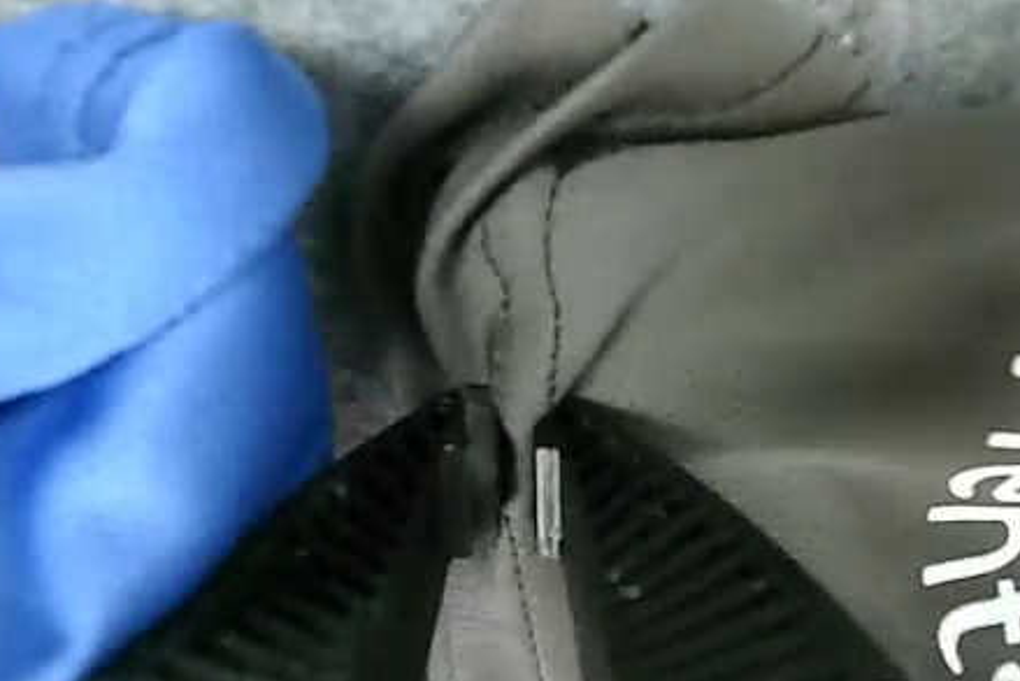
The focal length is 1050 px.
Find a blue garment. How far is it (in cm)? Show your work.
Pixel: (87, 259)
Edges: (80, 8), (80, 675)
Size in the image = 675 - 8 = 667 px
Real size ≈ 5.6 cm
Distance from the camera = focal length * real size / size in the image = 1050 * 5.6 / 667 = 8.8 cm
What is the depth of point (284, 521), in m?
0.099
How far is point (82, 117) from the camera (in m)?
0.085
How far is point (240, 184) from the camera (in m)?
0.084
